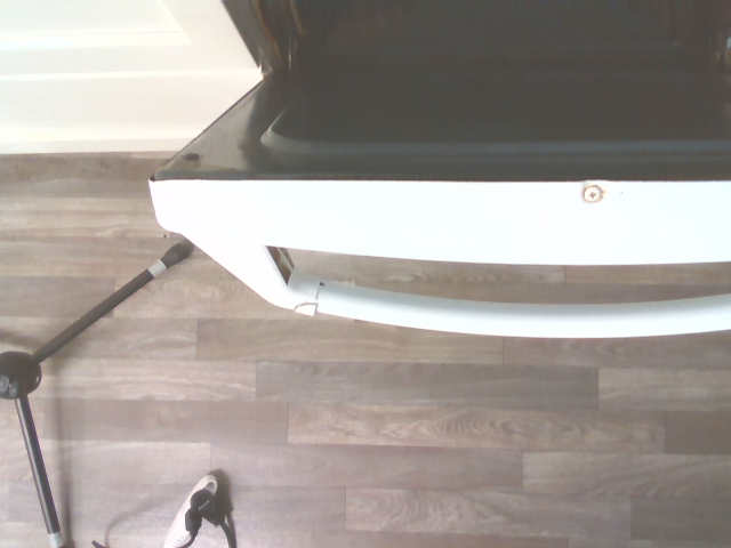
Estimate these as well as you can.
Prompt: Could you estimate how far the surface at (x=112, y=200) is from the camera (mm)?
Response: 1161 mm

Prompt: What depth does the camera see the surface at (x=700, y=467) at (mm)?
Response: 1101 mm

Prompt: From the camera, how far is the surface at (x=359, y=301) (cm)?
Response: 44.4 cm

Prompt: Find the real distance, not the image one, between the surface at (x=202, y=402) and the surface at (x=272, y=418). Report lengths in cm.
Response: 11.8 cm

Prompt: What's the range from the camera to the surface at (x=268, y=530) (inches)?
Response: 44.2 in

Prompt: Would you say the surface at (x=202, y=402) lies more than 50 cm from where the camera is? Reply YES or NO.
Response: YES

